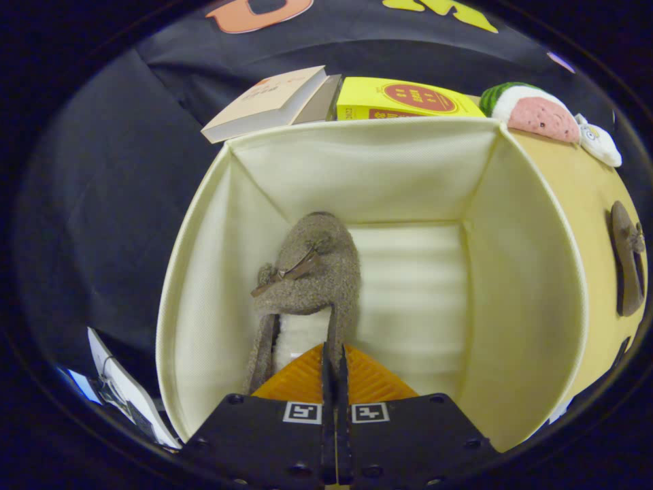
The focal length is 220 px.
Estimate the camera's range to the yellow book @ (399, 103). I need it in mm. From the lens, the yellow book @ (399, 103) is about 262 mm away.
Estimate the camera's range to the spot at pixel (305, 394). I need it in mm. From the lens, the spot at pixel (305, 394) is about 77 mm away.
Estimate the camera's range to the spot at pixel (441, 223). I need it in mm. From the lens, the spot at pixel (441, 223) is about 213 mm away.
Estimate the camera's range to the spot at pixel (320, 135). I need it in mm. From the lens, the spot at pixel (320, 135) is about 119 mm away.
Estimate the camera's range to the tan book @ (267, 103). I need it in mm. From the lens, the tan book @ (267, 103) is about 254 mm away.
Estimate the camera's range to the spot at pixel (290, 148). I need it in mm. From the lens, the spot at pixel (290, 148) is about 132 mm away.
